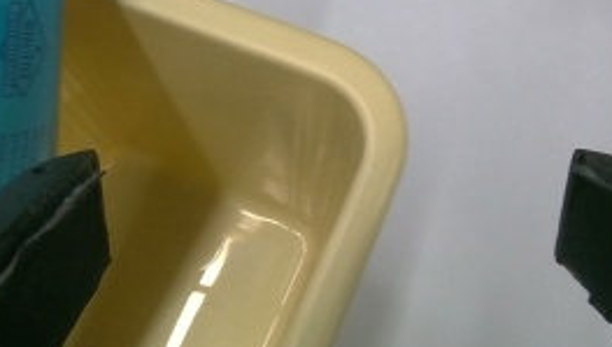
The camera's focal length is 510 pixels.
Q: Estimate depth: the spot at pixel (378, 203).
A: Roughly 13.1 cm.
Q: closer one? the spot at pixel (236, 199) / the spot at pixel (275, 110)
A: The nearer one is the spot at pixel (275, 110).
Q: Find which of the spot at pixel (66, 287) and the spot at pixel (568, 19) lies farther from the camera.
A: The spot at pixel (568, 19) is the more distant one.
